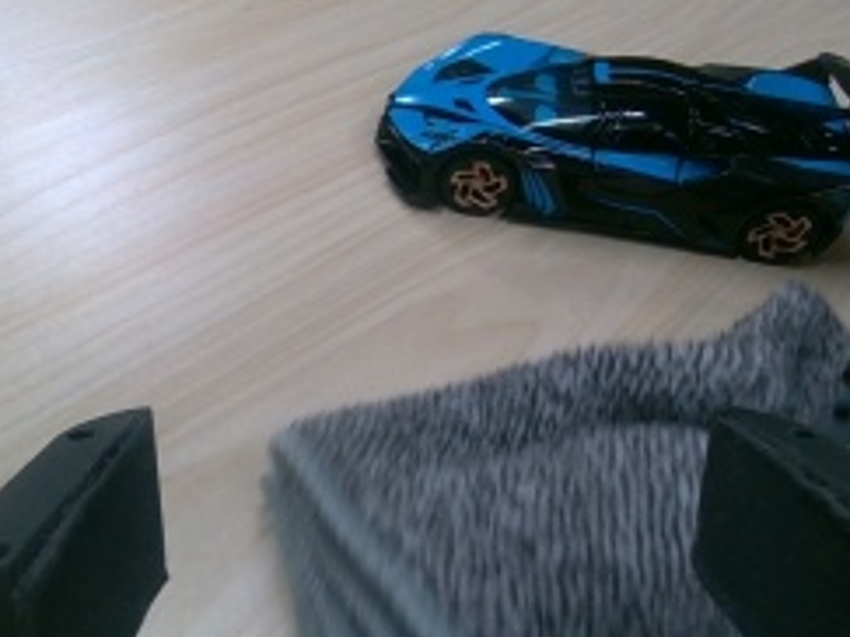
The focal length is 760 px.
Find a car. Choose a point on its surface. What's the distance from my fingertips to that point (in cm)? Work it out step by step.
Where the fingertips would meet: pixel (418, 456), depth ~ 11.4 cm
Car: pixel (722, 159), depth ~ 21.4 cm
Forward = object depth - fingertip depth = 21.4 - 11.4 = 10.0 cm
Right of the fingertips ~ 9.5 cm
Down from the fingertips ~ -7.7 cm
Straight-line distance = sqrt(forward**2 + right**2 + down**2) = sqrt(10.0**2 + 9.5**2 + (-7.7)**2) = 15.8 cm
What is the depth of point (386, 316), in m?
0.203
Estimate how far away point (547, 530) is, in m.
0.140
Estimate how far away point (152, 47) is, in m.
0.277
